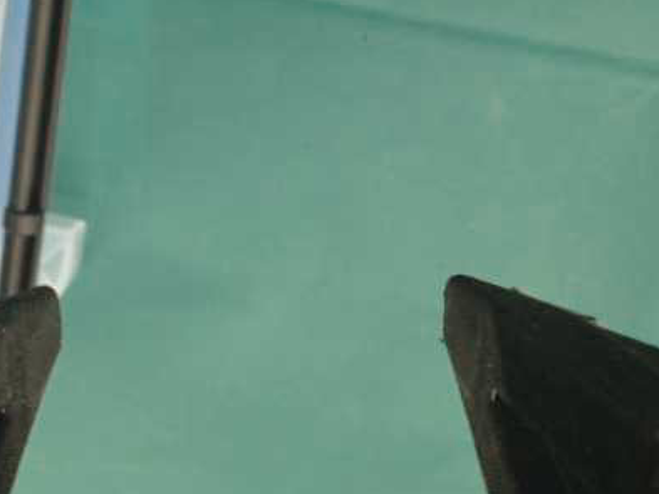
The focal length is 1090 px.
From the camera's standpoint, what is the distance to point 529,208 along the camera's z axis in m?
0.358

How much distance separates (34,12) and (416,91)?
0.165 metres

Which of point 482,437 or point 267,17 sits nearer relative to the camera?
point 482,437

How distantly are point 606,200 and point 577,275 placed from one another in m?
0.027

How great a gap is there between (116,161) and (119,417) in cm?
9.5

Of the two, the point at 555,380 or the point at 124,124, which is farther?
the point at 124,124

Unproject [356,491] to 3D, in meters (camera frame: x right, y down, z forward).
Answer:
(0.010, 0.088, 0.392)

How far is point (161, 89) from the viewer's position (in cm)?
35.5

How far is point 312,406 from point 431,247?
0.234 ft

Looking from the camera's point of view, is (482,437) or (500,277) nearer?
(482,437)

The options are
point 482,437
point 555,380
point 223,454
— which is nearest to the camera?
point 555,380

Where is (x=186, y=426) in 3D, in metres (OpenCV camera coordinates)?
(-0.051, 0.065, 0.389)

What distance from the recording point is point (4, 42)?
0.198 m

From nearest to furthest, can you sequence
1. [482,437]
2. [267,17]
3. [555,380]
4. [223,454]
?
[555,380] → [482,437] → [267,17] → [223,454]

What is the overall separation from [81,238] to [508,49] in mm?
145

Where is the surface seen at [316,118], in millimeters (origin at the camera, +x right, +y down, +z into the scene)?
(-4, -42, 354)

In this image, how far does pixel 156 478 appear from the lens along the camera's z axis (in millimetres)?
396

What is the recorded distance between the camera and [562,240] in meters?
0.361

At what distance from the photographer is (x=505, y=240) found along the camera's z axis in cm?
36.2

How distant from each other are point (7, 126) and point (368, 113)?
164 mm

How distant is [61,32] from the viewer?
0.214 m

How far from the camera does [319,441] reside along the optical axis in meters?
0.387

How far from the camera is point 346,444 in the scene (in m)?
0.387
